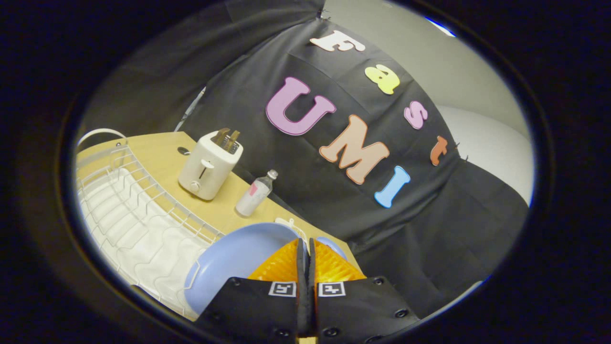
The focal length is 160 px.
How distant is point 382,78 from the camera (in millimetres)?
718

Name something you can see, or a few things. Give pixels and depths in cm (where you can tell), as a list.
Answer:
- white wire dish rack (138, 224)
- small bottle (255, 193): 44.6 cm
- white toaster (208, 165): 33.5 cm
- blue plate (234, 263)

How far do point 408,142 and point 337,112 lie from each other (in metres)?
0.516

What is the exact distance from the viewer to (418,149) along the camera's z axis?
860 mm

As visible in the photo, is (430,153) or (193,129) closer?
(193,129)

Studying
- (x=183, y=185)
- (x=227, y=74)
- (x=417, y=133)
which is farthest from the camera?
(x=417, y=133)

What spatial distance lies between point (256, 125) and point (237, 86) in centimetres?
29.7

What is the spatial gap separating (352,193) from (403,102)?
0.777 m

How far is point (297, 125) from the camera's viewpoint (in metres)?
0.739

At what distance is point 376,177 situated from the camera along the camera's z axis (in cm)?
86.2

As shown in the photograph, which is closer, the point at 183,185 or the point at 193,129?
the point at 183,185

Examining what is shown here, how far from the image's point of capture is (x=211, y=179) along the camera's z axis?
361 mm

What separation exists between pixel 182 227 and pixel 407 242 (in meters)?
1.275

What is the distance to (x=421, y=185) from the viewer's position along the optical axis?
928 mm

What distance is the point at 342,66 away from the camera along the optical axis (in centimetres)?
67.4

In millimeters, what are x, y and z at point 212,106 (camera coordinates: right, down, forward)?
(-520, -449, 647)

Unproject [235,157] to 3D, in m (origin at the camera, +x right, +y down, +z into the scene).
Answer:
(-0.202, -0.066, 0.400)

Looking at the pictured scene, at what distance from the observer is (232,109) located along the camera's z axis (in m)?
0.671
